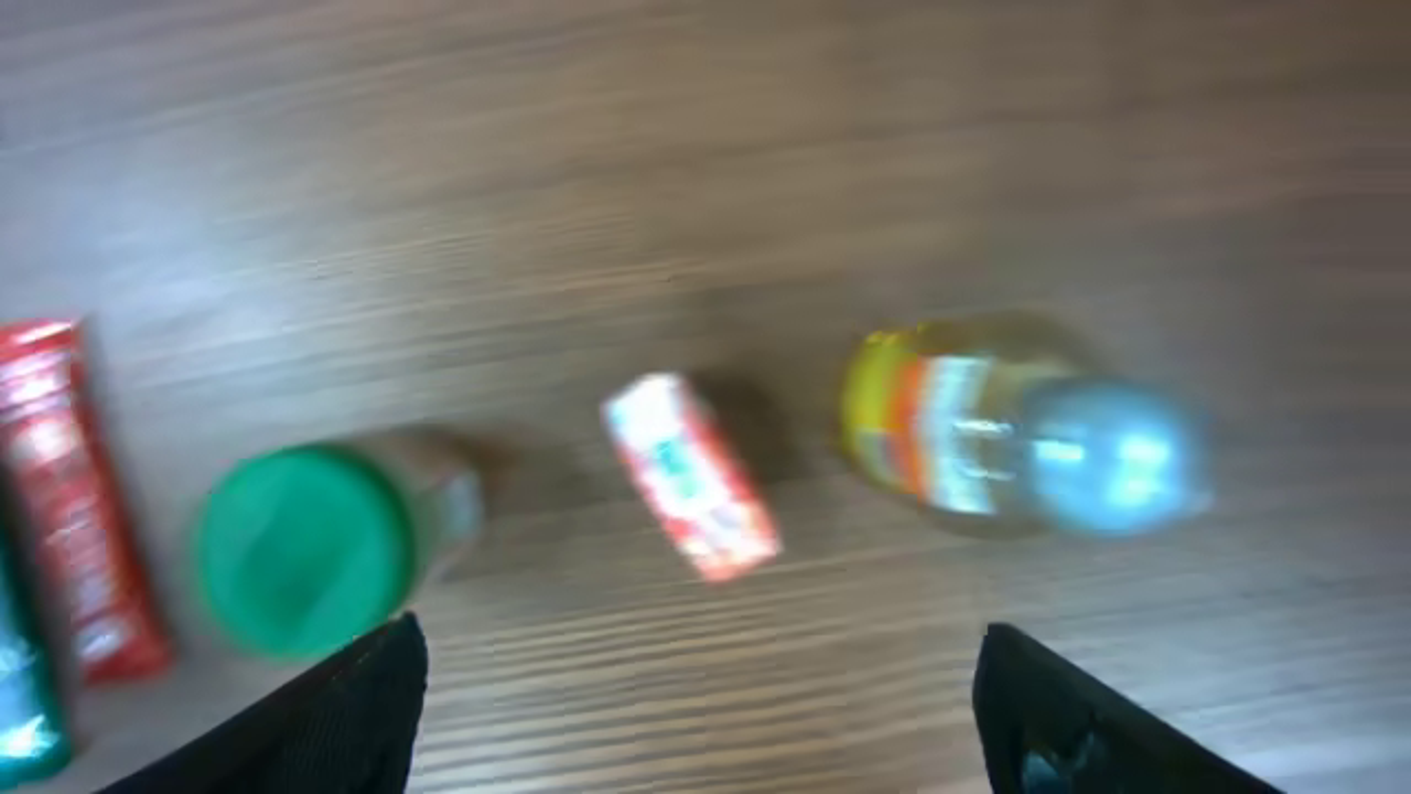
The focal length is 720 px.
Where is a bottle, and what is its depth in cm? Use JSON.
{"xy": [1004, 431], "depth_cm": 15.1}
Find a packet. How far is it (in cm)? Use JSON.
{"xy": [695, 506], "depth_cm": 24.6}
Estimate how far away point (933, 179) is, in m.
0.292
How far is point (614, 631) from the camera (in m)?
0.300
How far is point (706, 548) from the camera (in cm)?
24.7
